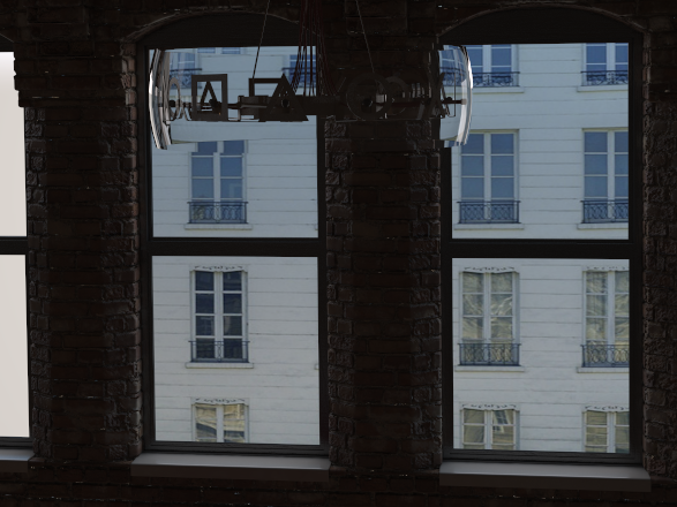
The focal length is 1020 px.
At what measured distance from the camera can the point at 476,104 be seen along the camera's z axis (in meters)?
4.76

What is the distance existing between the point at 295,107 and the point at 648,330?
9.92 feet

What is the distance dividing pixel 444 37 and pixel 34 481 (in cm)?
291

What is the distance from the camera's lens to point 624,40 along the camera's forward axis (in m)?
4.61

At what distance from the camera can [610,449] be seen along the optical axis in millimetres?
4906

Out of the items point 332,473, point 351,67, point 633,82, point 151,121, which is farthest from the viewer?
point 332,473

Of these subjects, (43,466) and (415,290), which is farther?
(43,466)

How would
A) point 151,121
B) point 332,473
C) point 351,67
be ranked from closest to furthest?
point 351,67, point 151,121, point 332,473

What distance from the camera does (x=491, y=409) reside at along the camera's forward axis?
4955 mm

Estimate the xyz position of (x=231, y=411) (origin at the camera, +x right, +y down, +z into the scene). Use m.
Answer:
(-0.52, 0.76, 5.13)

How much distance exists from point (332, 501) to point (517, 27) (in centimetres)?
238

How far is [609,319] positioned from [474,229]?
0.75 m

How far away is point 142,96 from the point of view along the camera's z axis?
16.2 ft

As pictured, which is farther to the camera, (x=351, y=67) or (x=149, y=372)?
(x=149, y=372)

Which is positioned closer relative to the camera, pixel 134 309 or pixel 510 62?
pixel 510 62

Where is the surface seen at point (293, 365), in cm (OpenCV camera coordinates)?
(-22, 54, 505)

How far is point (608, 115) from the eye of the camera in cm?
469

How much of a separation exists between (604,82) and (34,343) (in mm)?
3021

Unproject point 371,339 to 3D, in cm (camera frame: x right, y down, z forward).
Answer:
(16, 39, 481)

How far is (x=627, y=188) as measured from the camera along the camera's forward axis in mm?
4728

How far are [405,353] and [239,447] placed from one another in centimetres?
99

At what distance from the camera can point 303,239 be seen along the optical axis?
16.3 feet

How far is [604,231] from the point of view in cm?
477
